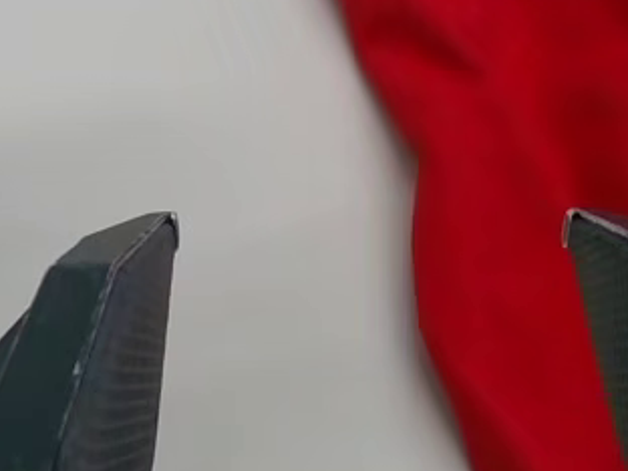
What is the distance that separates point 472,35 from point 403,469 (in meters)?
0.114

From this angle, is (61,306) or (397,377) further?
(397,377)

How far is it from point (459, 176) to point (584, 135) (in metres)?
0.030

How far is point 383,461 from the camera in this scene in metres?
0.149

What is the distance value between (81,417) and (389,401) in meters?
0.100

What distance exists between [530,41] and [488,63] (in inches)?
0.73

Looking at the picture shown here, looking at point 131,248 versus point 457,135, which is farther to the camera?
point 457,135

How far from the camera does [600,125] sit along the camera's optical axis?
0.181 m

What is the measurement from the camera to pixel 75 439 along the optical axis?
62 mm

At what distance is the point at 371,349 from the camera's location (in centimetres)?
16.2

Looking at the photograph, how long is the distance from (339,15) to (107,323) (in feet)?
0.543

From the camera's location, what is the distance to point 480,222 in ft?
0.542

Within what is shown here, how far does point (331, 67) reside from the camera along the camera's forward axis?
0.207 m

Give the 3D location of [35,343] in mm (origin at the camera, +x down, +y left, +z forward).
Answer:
(9, 23, 66)

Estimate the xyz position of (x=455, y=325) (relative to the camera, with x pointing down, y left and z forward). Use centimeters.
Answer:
(1.8, -2.9, 16.7)

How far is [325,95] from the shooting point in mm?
202

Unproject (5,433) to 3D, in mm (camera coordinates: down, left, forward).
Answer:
(15, 23, 60)

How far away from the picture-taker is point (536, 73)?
0.196 meters

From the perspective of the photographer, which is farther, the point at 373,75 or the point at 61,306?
the point at 373,75

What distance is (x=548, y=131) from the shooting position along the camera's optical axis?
17.7 cm

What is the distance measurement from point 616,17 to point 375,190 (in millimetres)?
88
